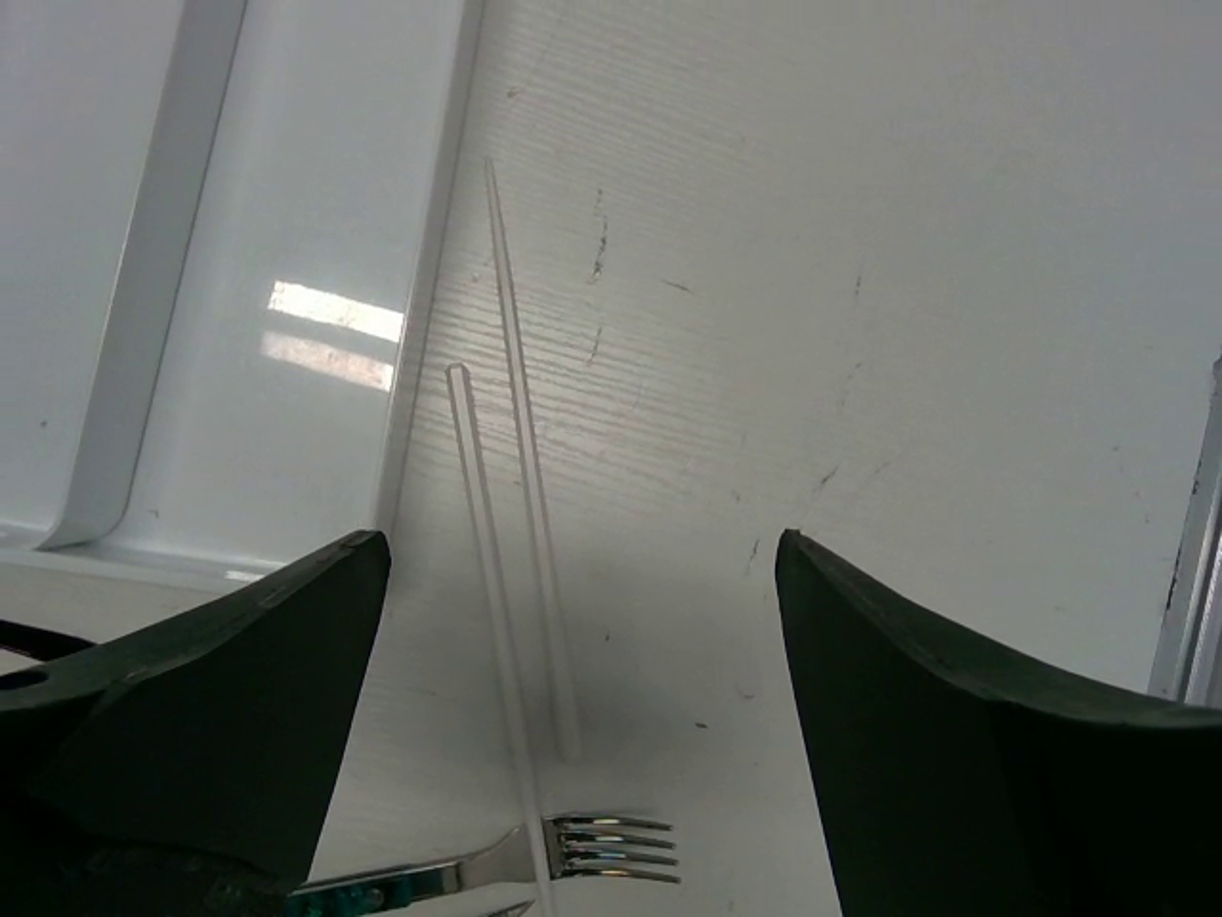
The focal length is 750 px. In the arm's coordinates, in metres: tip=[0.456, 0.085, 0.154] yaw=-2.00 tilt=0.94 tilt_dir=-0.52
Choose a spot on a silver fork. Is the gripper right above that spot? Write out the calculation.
Silver fork: at (587, 845)
Spot straight below the gripper: (549, 530)
Error right in the picture ~ 0.016 m
Error up in the picture ~ -0.122 m
Picture right, in the arm's axes = (cos(yaw), sin(yaw)) = (cos(-2.00), sin(-2.00)) = (-0.416, -0.909)
Picture up, in the arm's axes = (-sin(yaw), cos(yaw)) = (0.909, -0.416)
Move = error right * picture right + error up * picture up = 0.016 * (-0.416, -0.909) + (-0.122) * (0.909, -0.416) = (-0.118, 0.036) m
Target = tip + move = (0.456, 0.085) + (-0.118, 0.036) = (0.338, 0.121) m
Length of the move = sqrt((-0.118)**2 + 0.036**2) = 0.123 m
Lined up (within 0.02 m)? 0.123 >= 0.02, so no
